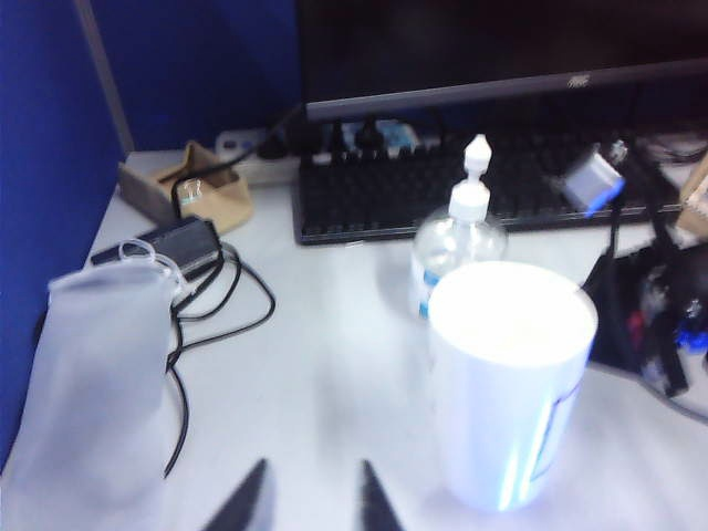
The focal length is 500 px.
In the left-right direction, how far is the white bag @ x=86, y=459 from the fingers in inches? -> left 7.2 inches
How much more forward travel do the fingers need to be level with the white bag in inches? -> 6.8 inches
